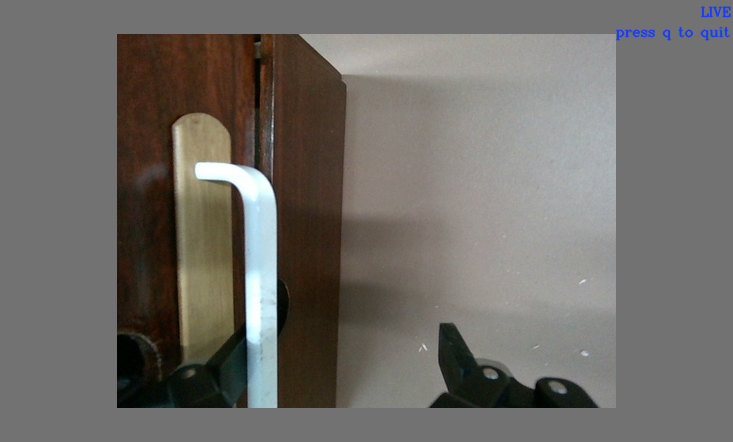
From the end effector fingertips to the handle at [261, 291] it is six centimetres.
